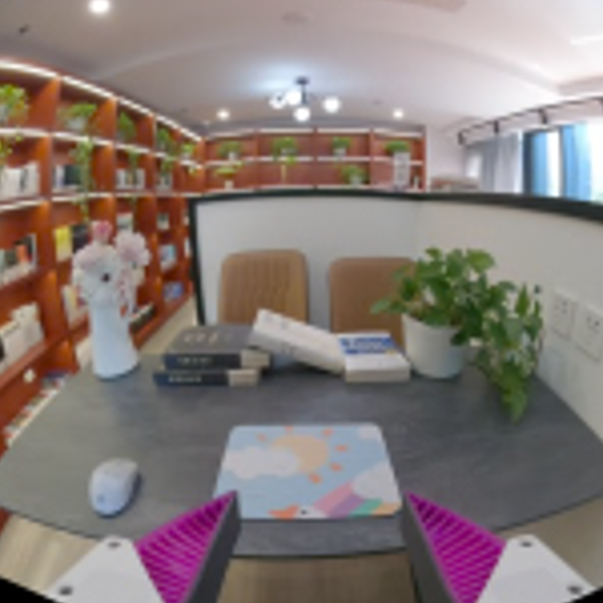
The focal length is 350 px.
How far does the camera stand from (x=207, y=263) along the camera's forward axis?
1.768m

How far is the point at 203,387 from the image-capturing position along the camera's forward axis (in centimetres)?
72.0

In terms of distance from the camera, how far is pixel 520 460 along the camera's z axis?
1.473 feet

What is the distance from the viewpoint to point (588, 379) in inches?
20.61

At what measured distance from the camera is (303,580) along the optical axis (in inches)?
36.02

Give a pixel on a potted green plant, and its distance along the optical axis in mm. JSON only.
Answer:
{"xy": [476, 315], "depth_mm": 637}

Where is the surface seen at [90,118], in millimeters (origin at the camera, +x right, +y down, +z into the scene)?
(-1533, -1429, 1940)

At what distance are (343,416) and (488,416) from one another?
11.22 inches

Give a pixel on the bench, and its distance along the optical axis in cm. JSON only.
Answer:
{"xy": [508, 456], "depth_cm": 46.4}

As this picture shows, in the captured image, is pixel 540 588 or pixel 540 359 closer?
pixel 540 588

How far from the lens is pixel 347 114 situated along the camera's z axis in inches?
158.25

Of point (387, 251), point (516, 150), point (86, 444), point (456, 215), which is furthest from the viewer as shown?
point (516, 150)

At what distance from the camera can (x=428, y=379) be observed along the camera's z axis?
72.6 centimetres

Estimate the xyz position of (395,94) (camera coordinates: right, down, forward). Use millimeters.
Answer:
(914, -2169, 3038)

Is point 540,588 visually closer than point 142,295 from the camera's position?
Yes

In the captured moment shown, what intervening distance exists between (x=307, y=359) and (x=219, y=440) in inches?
10.88

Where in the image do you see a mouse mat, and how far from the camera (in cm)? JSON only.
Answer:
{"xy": [307, 472], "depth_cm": 46.8}

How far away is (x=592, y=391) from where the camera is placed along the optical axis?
0.505 metres

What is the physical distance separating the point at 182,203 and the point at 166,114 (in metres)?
1.317

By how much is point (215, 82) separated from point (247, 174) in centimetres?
207.6
